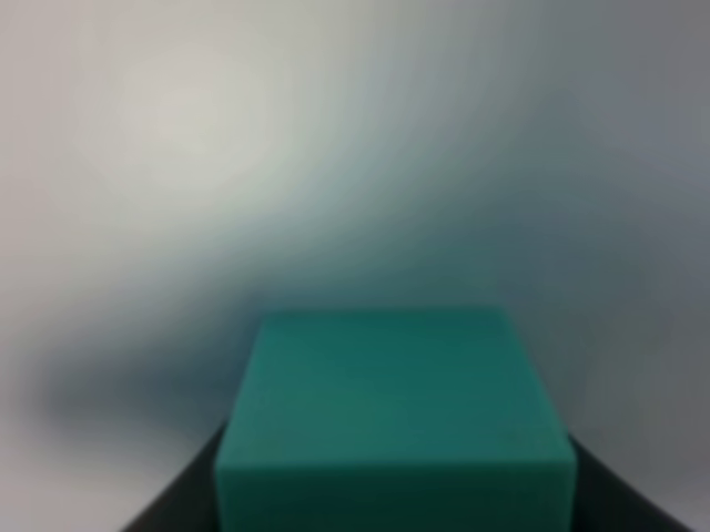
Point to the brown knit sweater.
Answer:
This photo doesn't show any brown knit sweater.
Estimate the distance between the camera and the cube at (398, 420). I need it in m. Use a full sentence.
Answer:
From where the picture was taken, the cube at (398, 420) is about 0.087 m away.
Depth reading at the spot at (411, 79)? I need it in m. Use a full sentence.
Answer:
The spot at (411, 79) appears at a camera distance of 0.098 m.
